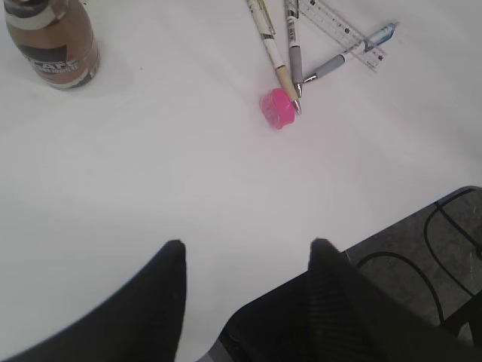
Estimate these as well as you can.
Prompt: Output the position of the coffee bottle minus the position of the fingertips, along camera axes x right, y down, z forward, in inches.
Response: [-5.2, -4.9, 5.2]

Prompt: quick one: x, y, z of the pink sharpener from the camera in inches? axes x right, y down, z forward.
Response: [1.3, -2.4, 14.3]

